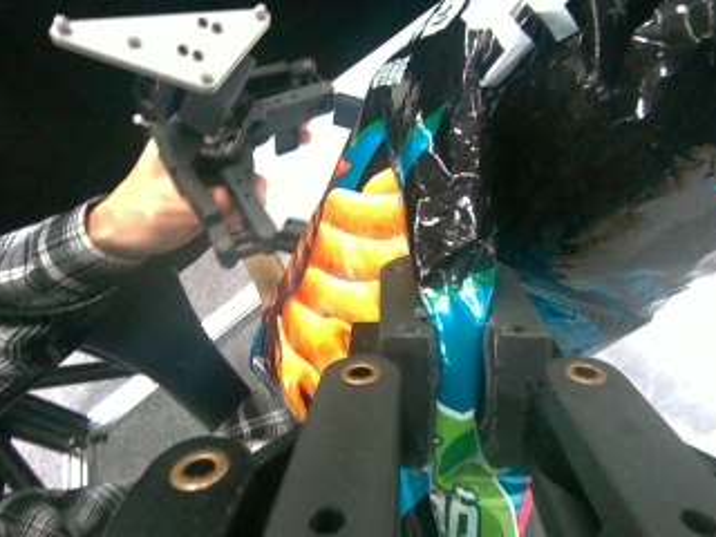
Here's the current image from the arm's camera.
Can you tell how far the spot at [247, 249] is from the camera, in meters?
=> 0.266 meters
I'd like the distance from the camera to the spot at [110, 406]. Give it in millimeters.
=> 1478 millimeters
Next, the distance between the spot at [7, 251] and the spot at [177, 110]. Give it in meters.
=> 0.187 meters
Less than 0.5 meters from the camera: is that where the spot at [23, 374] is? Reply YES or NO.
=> YES
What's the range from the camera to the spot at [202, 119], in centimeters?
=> 26.0 centimeters
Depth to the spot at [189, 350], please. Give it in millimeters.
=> 512 millimeters
